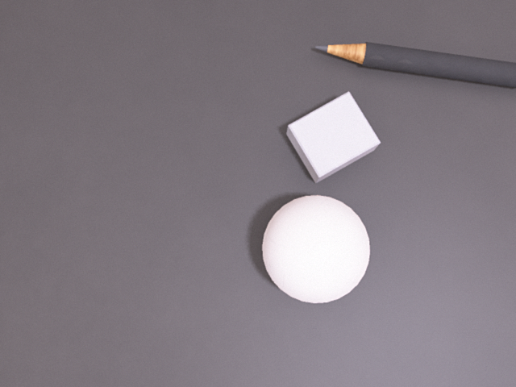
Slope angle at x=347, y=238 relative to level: 30°
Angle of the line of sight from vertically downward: 8°
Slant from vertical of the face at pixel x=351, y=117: 90°
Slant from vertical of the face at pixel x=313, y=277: 55°
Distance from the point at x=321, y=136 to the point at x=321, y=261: 0.059 meters
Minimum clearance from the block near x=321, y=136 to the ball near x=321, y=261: 0.009 meters
